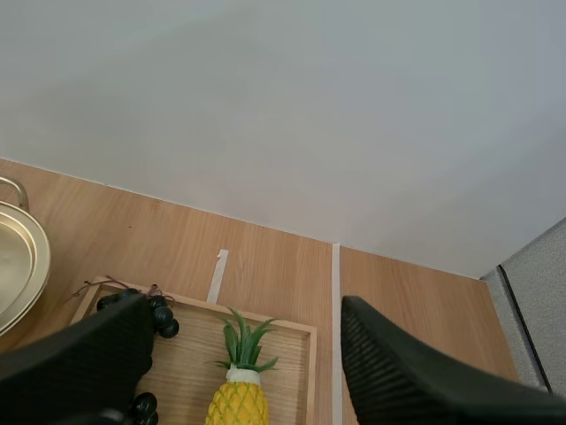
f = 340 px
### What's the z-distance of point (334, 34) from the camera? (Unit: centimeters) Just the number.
31.4

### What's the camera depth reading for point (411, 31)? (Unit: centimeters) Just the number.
30.6

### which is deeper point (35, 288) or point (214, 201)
point (214, 201)

